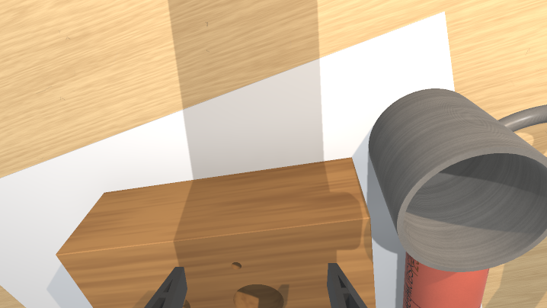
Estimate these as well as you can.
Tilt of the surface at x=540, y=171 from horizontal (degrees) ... 90
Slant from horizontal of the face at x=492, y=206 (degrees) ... 89
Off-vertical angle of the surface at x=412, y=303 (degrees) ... 23
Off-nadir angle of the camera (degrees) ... 29
